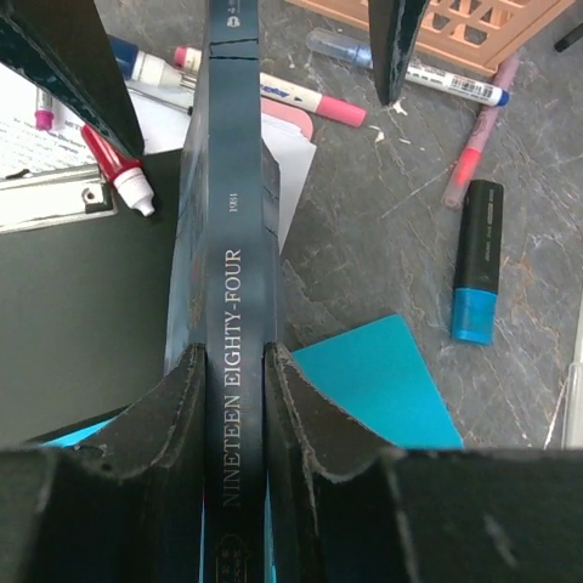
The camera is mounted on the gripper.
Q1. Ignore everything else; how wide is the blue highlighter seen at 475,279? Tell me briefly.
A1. I'd say 26 millimeters.

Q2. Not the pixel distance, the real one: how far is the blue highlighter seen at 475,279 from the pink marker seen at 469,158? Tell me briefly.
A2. Roughly 80 millimeters in a straight line.

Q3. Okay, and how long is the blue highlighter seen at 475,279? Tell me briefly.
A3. 104 millimeters, roughly.

